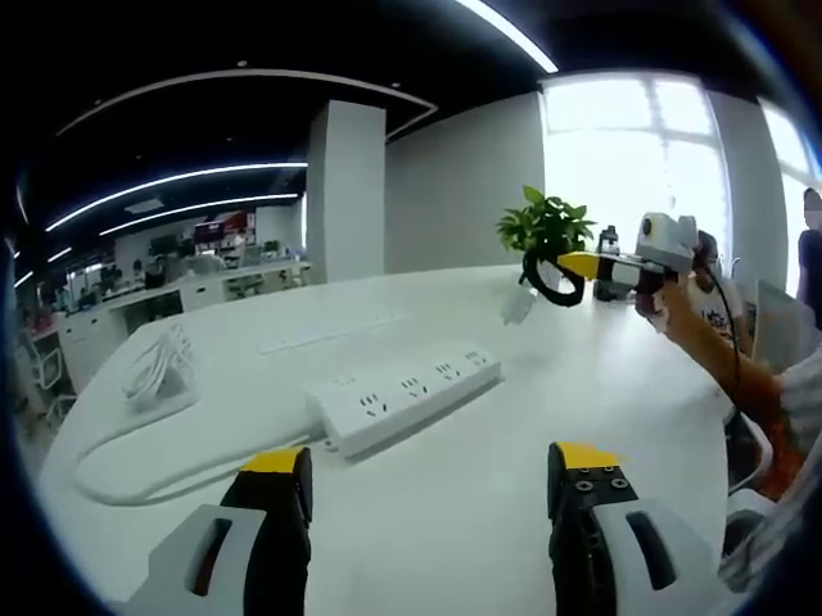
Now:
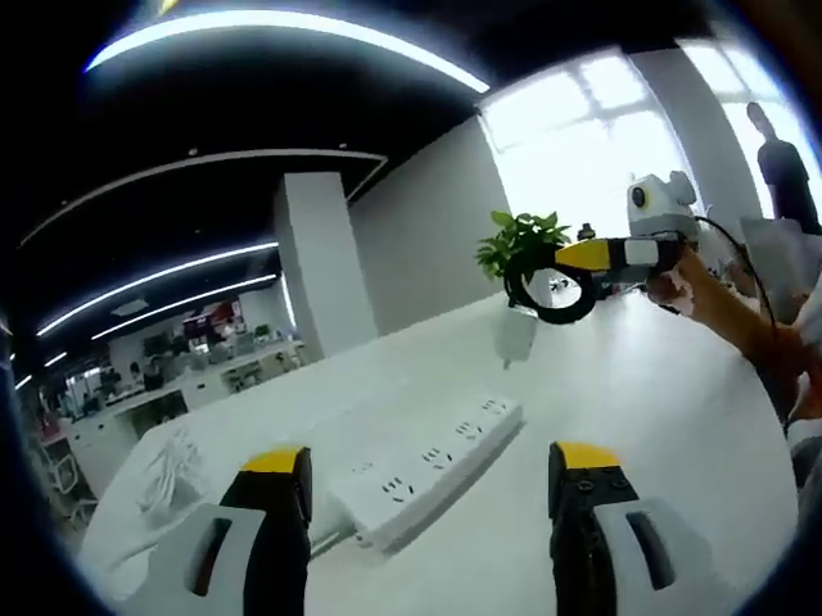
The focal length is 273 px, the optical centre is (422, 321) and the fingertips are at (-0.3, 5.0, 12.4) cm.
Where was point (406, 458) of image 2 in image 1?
[386, 381]
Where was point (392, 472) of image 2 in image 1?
[371, 389]
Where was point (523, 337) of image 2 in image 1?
[523, 305]
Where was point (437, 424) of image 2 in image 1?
[420, 360]
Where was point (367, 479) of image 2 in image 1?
[348, 391]
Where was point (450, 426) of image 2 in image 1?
[431, 363]
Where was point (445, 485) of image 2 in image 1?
[417, 412]
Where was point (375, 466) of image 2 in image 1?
[357, 381]
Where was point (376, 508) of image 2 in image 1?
[351, 418]
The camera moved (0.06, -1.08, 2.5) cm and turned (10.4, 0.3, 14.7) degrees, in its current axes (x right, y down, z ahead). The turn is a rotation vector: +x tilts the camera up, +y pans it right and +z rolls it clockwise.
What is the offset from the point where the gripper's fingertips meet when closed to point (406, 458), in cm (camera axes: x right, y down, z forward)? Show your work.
Same point in image 1: (386, 381)
Lens distortion: too large to triangulate
Depth ≈ 21.1 cm
Right of the camera ≈ -1.4 cm
Down from the camera ≈ 11.7 cm
Offset = (right, down, depth) − fingertips = (-1.4, 11.7, 21.1) − (-0.3, 5.0, 12.4) = (-1.1, 6.7, 8.7) cm
Would closing now pinch that exact spot? no
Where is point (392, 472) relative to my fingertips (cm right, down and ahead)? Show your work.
Same point in image 1: (371, 389)
Lens distortion: too large to triangulate
Depth ≈ 19.5 cm
Right of the camera ≈ -2.5 cm
Down from the camera ≈ 12.2 cm
Offset = (right, down, depth) − fingertips = (-2.5, 12.2, 19.5) − (-0.3, 5.0, 12.4) = (-2.2, 7.2, 7.1) cm
Would closing now pinch that exact spot? no
